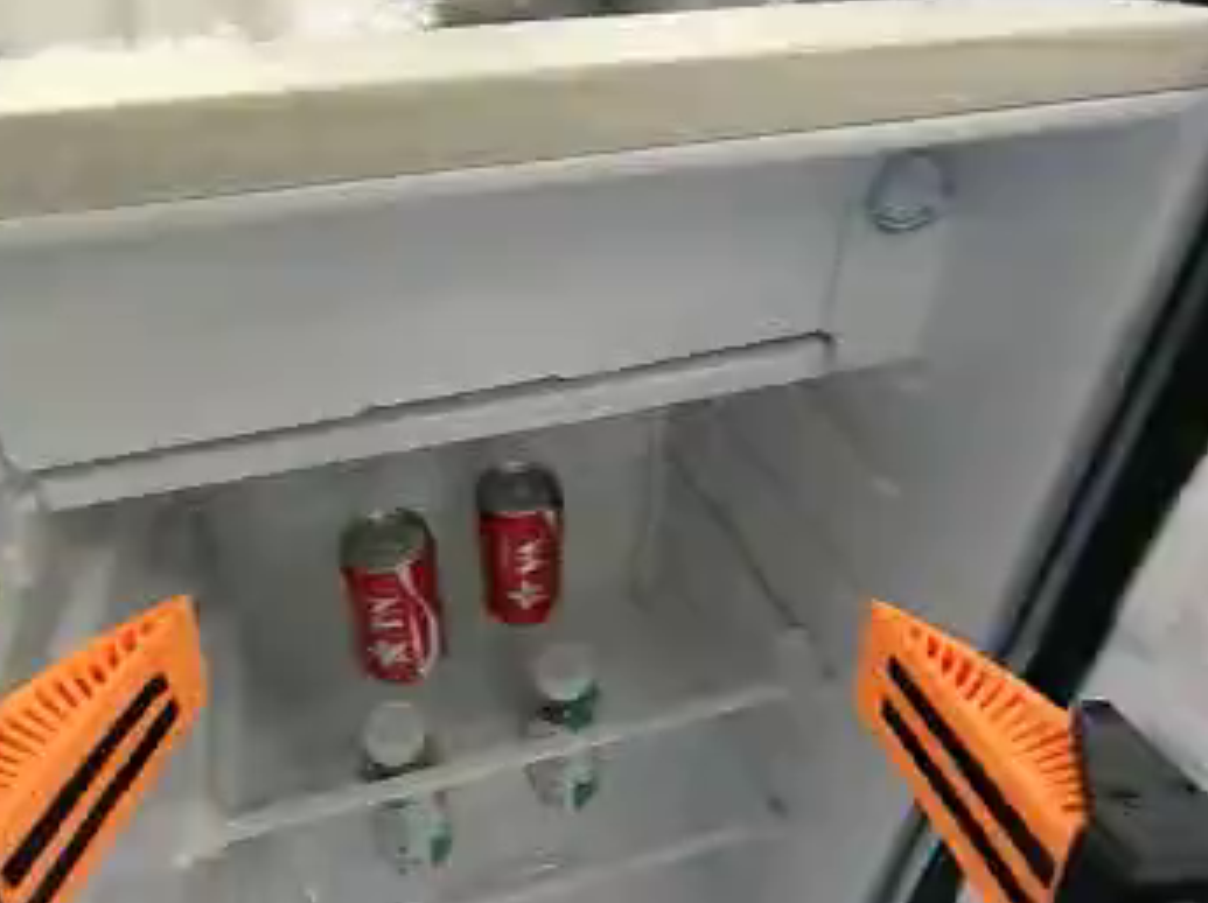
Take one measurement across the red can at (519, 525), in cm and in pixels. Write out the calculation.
Actual size ≈ 11.0 cm
Edge pixels: (519, 463), (519, 624)
Size in pixels = 624 - 463 = 161 px
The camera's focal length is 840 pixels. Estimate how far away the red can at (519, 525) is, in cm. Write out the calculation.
Depth = focal length · actual size / size in pixels = 840 · 11.0 / 161 = 57.4 cm
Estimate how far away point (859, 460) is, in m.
0.458
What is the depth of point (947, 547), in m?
0.399
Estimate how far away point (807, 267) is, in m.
0.354
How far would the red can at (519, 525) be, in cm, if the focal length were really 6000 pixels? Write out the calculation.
Depth = focal length · actual size / size in pixels = 6000 · 11.0 / 161 = 409.9 cm
